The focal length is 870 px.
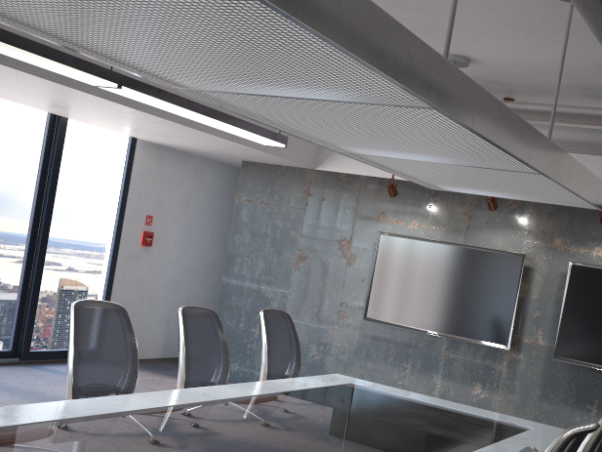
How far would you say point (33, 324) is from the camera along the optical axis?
906 centimetres

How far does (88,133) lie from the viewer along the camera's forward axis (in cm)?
939

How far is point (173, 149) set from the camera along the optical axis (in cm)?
1053

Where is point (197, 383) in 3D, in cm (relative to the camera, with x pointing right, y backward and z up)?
(-66, -554, -100)

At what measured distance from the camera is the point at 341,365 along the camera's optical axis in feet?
30.6

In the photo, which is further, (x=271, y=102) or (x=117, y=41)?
(x=271, y=102)

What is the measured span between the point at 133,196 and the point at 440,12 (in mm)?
5254

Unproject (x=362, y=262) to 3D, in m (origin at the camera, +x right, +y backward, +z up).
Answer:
(0.67, -9.34, -0.39)

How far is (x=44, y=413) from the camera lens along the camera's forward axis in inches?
153

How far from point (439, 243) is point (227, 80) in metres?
5.37

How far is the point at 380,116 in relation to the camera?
13.0 ft

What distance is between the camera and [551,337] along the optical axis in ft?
26.9

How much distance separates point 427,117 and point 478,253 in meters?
5.00

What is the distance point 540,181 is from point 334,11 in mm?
3028

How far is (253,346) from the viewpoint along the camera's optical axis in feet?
32.6

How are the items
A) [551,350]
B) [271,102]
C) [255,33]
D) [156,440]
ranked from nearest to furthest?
1. [255,33]
2. [156,440]
3. [271,102]
4. [551,350]

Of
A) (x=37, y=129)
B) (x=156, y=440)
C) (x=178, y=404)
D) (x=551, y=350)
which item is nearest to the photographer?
(x=156, y=440)

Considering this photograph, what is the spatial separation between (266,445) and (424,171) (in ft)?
8.50

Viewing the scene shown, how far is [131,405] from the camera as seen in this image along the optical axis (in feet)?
14.2

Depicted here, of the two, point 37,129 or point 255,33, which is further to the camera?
point 37,129

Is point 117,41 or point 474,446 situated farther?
point 474,446

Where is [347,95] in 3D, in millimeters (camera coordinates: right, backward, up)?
(194, -3568, 535)

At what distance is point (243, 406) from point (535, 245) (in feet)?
14.9
